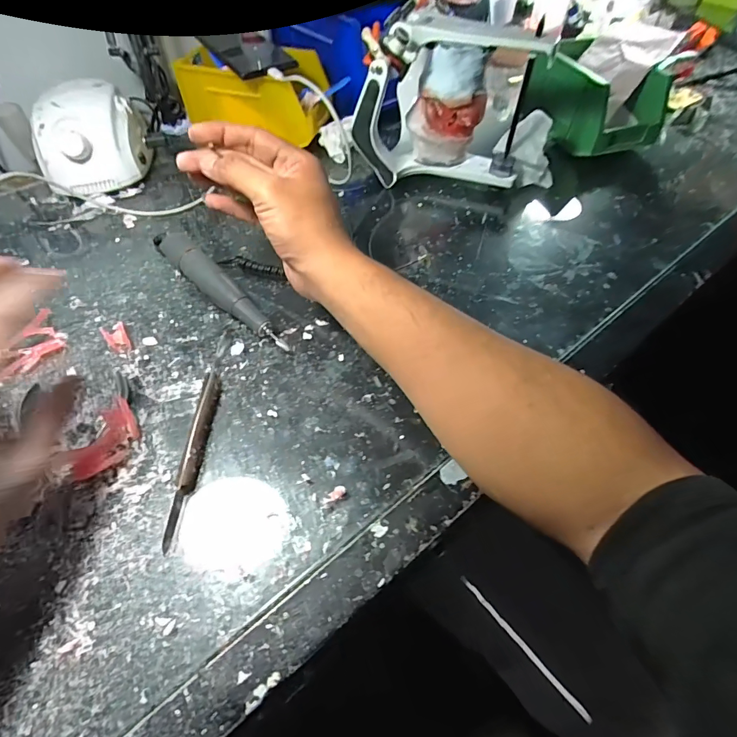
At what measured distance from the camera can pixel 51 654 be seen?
0.729 ft

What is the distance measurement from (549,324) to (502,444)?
17.6 cm

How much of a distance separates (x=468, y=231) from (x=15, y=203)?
1.719ft

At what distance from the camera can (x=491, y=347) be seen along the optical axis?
0.852 ft

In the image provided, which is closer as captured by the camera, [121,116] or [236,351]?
[236,351]

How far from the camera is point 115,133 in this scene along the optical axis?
0.462m

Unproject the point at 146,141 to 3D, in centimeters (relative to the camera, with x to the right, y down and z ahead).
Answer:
(-27.3, -27.9, 51.0)

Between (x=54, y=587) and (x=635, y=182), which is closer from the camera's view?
(x=54, y=587)

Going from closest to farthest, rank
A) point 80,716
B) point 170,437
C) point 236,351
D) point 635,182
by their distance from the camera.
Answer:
1. point 80,716
2. point 170,437
3. point 236,351
4. point 635,182

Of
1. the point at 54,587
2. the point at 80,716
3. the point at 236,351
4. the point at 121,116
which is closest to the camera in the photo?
the point at 80,716

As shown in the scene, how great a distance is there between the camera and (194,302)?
0.385m

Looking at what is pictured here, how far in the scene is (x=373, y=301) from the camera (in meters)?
0.277

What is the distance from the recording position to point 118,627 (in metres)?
0.231

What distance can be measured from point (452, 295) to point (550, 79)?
41.5 cm

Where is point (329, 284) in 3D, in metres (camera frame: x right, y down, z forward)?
(-0.027, -0.058, 0.289)

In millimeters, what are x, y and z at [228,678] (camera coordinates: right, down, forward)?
(-74, 164, 220)

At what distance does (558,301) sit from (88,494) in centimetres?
41.0

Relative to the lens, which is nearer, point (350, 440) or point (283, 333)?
point (350, 440)

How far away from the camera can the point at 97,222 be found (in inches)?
17.84

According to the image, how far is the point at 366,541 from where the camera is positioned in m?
0.262

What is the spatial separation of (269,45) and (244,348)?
1.684 ft

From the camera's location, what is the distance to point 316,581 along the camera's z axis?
248mm

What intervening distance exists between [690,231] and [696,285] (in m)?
0.092
